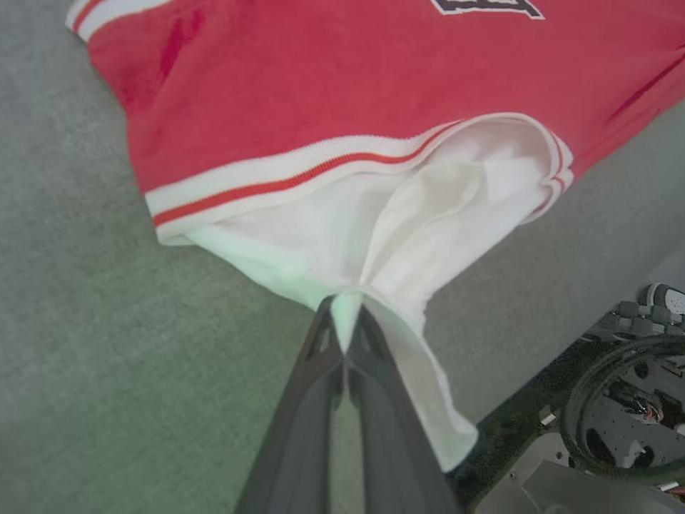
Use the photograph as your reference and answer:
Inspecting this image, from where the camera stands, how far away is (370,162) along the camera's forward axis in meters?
0.143

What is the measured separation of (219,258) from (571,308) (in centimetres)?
18.4

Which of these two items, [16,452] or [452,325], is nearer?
[16,452]

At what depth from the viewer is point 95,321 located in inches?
4.45

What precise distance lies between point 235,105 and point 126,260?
0.222 ft

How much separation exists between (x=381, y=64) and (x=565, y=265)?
0.471 feet

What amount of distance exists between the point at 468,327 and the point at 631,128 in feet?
0.546

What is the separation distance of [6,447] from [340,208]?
0.432 ft

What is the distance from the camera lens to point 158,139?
121 mm

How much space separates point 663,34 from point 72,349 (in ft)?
1.213

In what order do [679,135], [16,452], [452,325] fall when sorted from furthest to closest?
[679,135] > [452,325] > [16,452]

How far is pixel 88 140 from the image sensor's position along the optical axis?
11.7 centimetres

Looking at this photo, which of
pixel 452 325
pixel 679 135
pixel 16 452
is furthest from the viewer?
pixel 679 135

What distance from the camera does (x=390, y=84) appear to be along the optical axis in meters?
0.150

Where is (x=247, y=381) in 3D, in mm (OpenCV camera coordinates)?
(-34, 44, 125)

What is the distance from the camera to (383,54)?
0.150 metres

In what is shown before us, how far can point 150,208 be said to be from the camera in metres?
0.119

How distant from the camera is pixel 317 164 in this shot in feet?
0.444

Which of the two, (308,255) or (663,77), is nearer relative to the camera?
(308,255)

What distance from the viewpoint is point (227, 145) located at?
5.01 inches

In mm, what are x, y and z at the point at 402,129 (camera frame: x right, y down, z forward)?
(26, -55, 149)

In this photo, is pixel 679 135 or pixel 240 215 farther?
pixel 679 135

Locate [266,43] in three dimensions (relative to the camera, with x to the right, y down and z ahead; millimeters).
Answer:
(-30, -85, 136)
